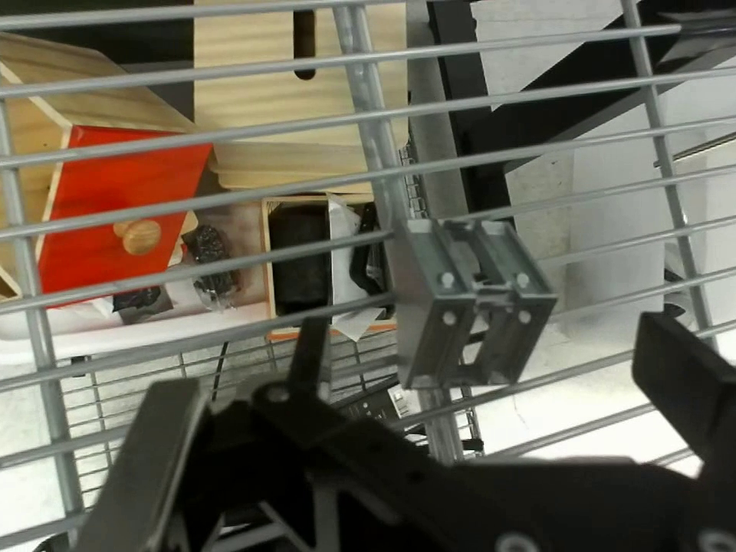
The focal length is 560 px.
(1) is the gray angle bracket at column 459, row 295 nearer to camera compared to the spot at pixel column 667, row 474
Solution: Nope
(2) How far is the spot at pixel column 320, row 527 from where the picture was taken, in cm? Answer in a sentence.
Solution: Seen from the camera, the spot at pixel column 320, row 527 lies at a depth of 10.1 centimetres.
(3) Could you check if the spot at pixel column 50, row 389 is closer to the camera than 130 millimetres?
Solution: Nope
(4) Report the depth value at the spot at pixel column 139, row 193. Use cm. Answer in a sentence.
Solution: The distance between the lens and the spot at pixel column 139, row 193 is 33.0 centimetres.
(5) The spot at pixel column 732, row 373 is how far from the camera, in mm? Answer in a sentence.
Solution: The estimated depth of the spot at pixel column 732, row 373 from the camera is 122 millimetres.
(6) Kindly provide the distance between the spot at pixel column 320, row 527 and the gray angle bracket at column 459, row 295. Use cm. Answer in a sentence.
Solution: The straight-line distance between the spot at pixel column 320, row 527 and the gray angle bracket at column 459, row 295 is 9.4 centimetres.
